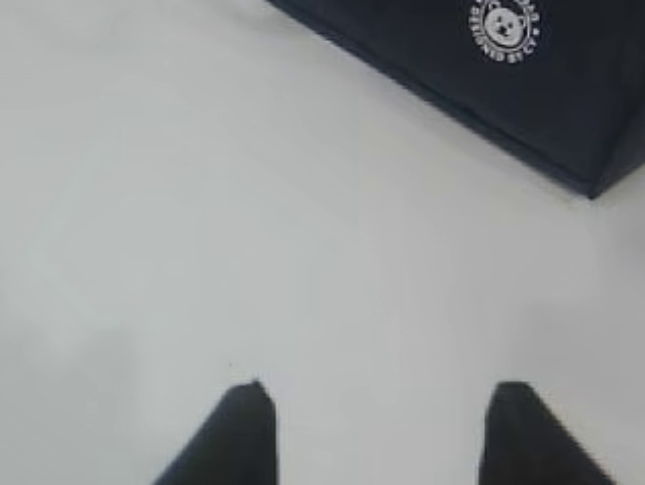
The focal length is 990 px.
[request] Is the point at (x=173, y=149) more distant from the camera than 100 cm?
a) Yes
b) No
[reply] b)
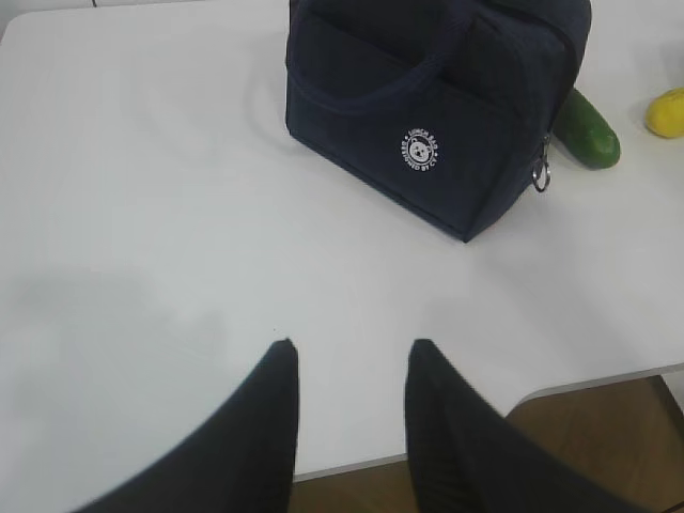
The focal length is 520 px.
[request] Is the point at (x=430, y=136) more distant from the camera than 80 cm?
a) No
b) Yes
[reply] a)
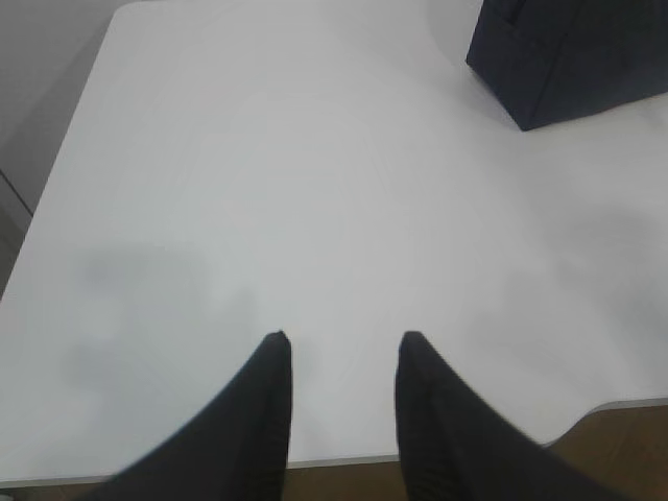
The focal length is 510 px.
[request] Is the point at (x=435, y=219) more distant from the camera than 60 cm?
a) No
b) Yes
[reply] a)
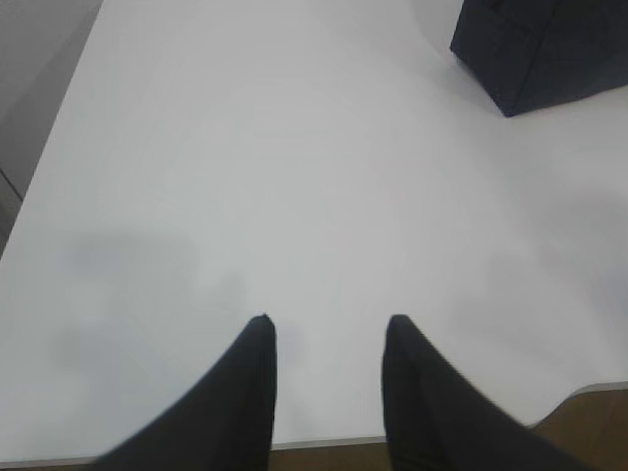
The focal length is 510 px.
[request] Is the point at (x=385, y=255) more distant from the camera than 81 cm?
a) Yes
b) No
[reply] b)
